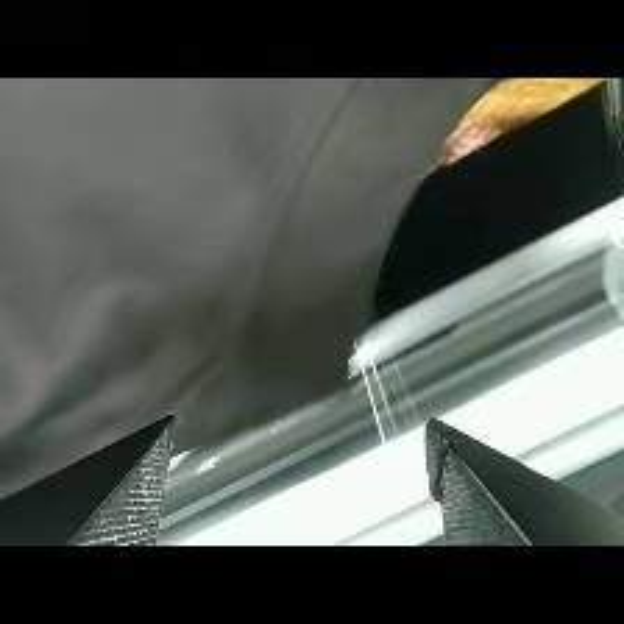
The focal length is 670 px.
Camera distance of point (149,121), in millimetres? 187 millimetres
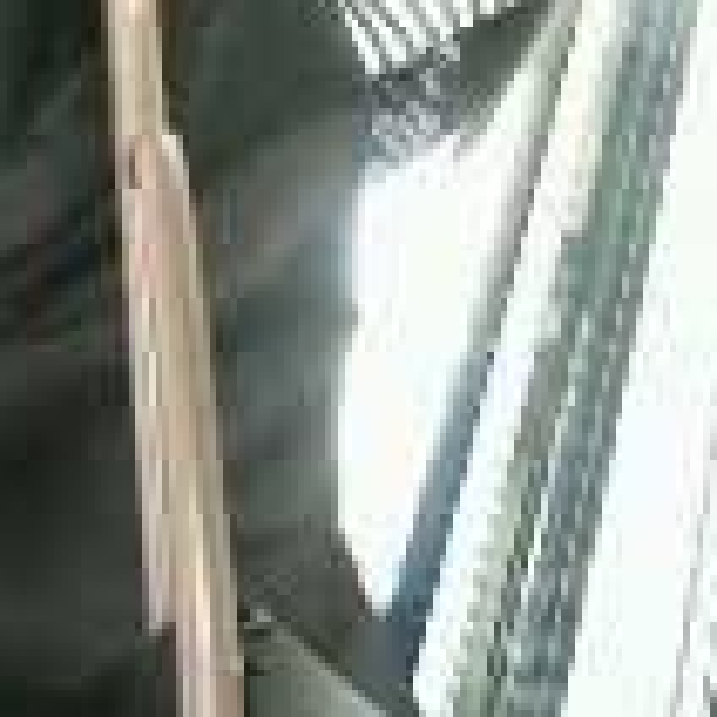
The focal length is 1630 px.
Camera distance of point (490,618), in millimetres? 443 millimetres
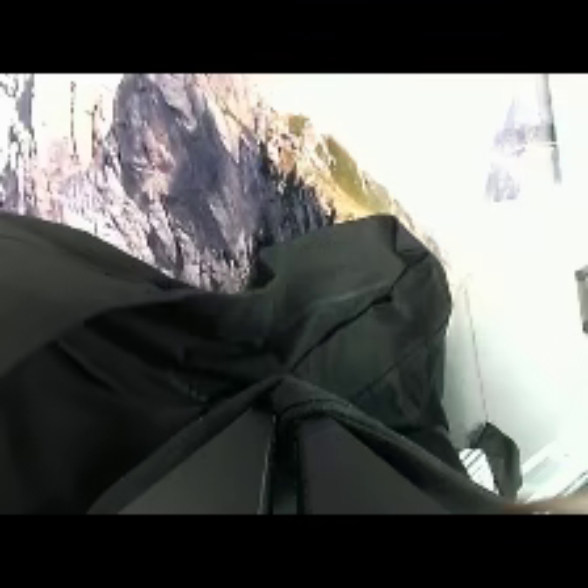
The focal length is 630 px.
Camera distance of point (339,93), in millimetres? 541 millimetres
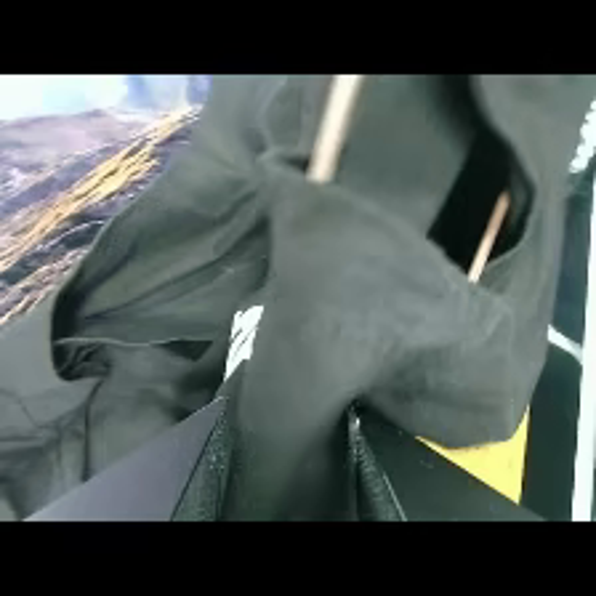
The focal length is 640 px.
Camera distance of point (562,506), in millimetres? 464 millimetres
